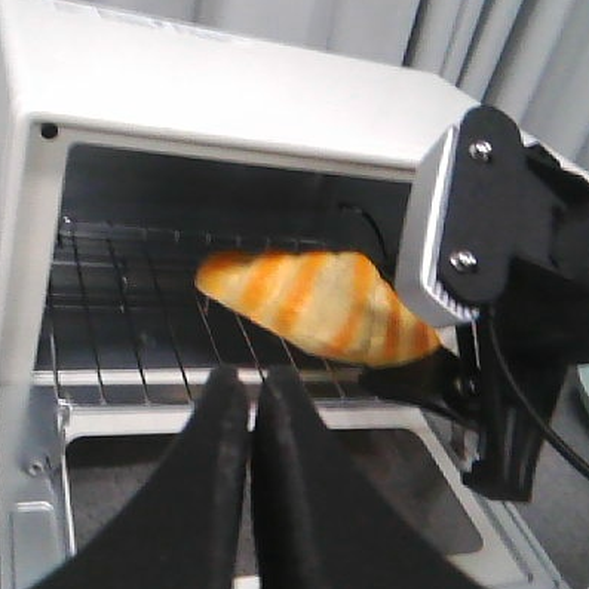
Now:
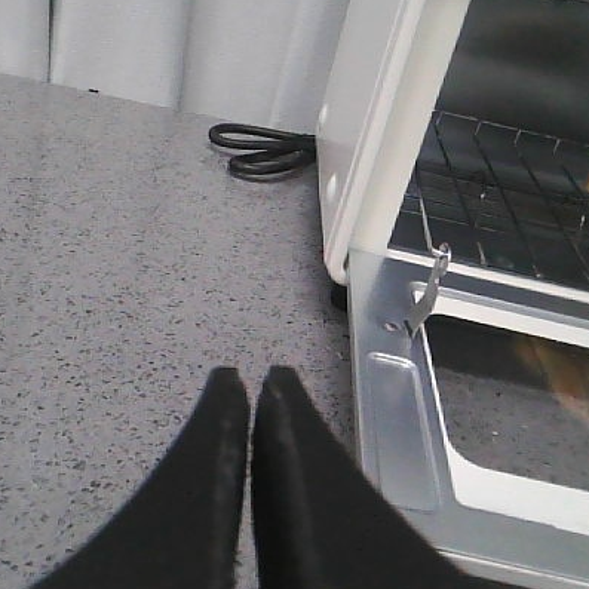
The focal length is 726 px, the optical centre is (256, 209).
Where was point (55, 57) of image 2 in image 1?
out of view
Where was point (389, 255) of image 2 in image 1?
[35, 382]
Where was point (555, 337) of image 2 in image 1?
[179, 426]
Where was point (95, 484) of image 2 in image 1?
out of view
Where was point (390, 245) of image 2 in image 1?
[38, 367]
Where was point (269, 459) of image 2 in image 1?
on the gripper
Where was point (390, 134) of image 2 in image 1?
[14, 291]
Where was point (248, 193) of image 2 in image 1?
out of view
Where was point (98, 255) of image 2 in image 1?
out of view
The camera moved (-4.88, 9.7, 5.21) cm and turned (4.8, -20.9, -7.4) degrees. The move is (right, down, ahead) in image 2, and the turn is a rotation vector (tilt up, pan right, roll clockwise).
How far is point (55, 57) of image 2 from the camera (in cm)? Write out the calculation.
In image 1: out of view, so can't triangulate
Depth ≈ 59.0 cm
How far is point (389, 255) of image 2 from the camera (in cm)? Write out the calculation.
In image 1: (35, 382)
Lens distortion: small
Without the rotation = (35, 382) rotated by (-4.8, 20.9, 7.4) degrees = (280, 426)
Parallax in y = 426 - 255 = 171 px
Pixels from centre = 426 - 209 = 217 px
Depth = (focal length × move down - pixels from centre × move ahead) / parallax = (726 × 9.7 - 217 × 5.21) / 171 = (7042.2 - 1130.57) / 171 = 5911.63 / 171 = 34.6 cm
